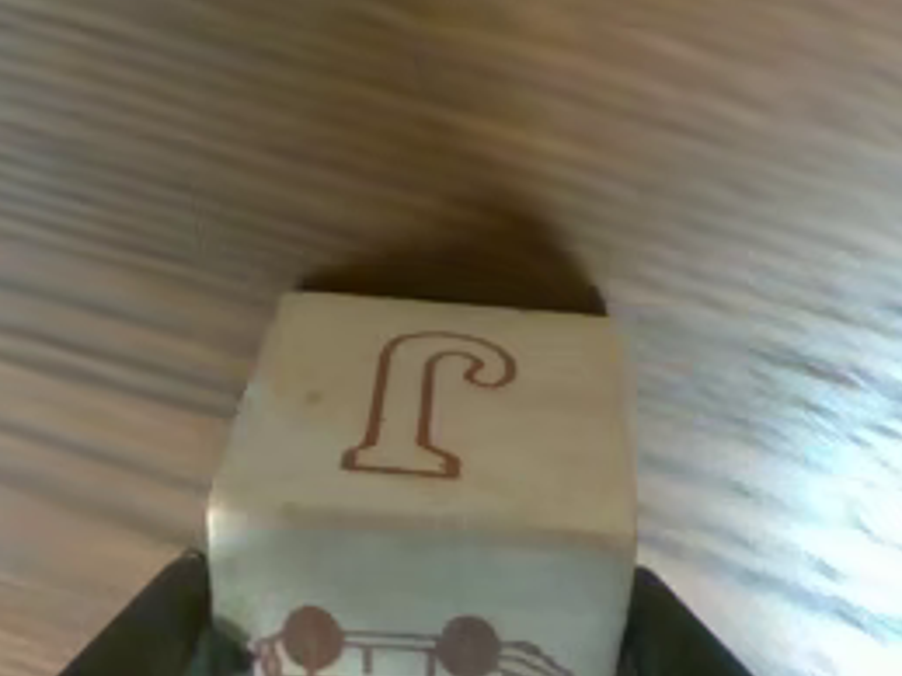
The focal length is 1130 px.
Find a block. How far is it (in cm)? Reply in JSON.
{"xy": [426, 500], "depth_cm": 7.9}
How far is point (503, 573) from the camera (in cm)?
7.8
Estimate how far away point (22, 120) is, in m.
0.100
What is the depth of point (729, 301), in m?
0.102
